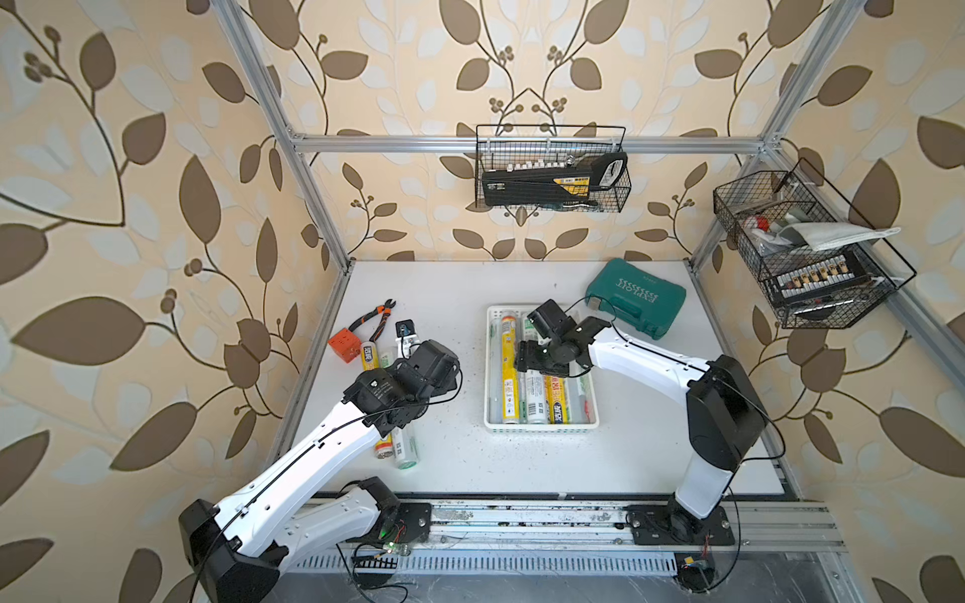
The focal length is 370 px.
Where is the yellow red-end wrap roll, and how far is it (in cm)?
(384, 448), 82.5 cm
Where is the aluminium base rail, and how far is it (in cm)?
(463, 521), 76.6 cm
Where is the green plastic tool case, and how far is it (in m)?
(621, 287), 1.096 m
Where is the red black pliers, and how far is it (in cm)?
(385, 309), 109.1 cm
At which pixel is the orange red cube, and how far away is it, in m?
(344, 343), 0.969 m
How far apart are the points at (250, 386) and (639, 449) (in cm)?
88.9
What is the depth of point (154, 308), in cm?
60.2
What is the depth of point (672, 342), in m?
1.040
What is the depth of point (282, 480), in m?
0.426
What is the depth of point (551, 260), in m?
1.255
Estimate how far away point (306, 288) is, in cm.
105.3
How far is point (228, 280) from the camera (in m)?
0.753
